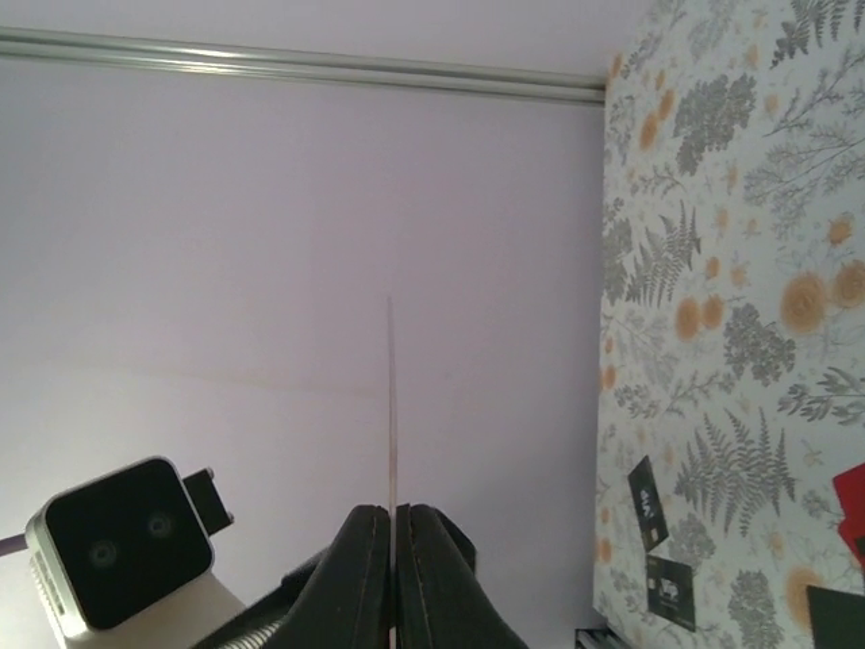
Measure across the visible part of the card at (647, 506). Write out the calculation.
True size ≈ 8.1 cm
Endpoints: (638, 465), (657, 544)
Apparent size = √((657 − 638)² + (544 − 465)²) = 81 px
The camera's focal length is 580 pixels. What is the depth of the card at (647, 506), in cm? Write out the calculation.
Depth = focal length × true size / apparent size = 580 × 8.1 / 81 = 58.0 cm
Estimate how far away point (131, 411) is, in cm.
74.3
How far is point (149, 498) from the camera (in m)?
0.183
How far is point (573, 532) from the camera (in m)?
0.752
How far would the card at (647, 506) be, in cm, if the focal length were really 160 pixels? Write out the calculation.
Depth = focal length × true size / apparent size = 160 × 8.1 / 81 = 16.0 cm
